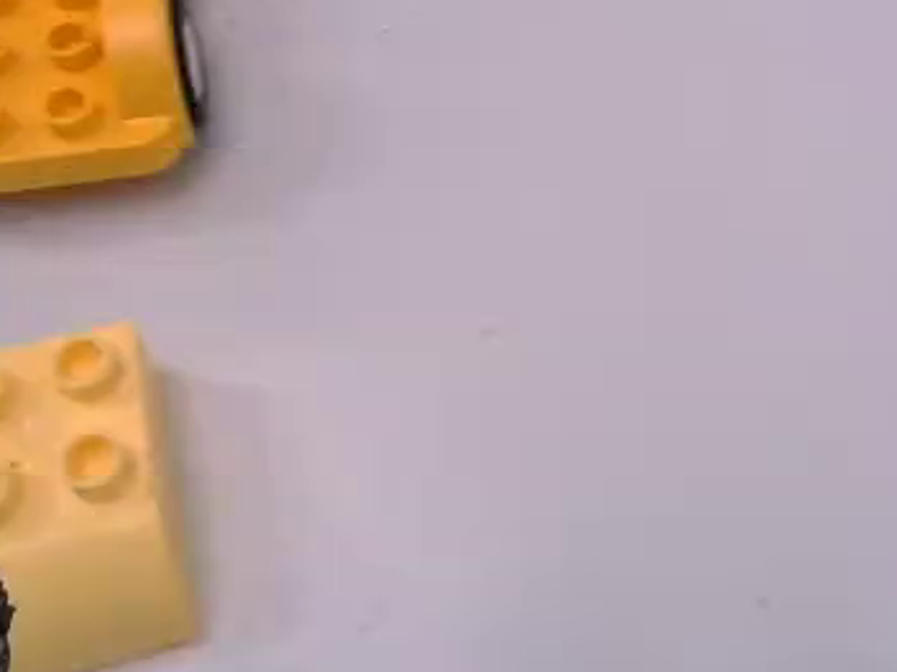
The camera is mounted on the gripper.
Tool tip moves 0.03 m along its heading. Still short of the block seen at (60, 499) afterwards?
yes
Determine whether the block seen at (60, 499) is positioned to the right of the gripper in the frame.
no
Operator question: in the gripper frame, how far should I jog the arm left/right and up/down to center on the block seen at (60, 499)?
left 0.062 m, then down 0.024 m
